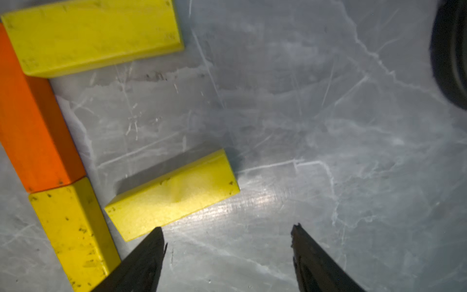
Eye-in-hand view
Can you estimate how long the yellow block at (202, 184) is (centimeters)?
8.9 cm
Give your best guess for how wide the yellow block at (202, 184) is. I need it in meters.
0.031 m
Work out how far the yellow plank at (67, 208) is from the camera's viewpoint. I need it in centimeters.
11.0 cm
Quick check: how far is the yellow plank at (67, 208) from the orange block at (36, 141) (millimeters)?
44 mm
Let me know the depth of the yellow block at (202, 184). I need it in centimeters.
11.3 cm
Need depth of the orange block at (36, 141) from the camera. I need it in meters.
0.100 m
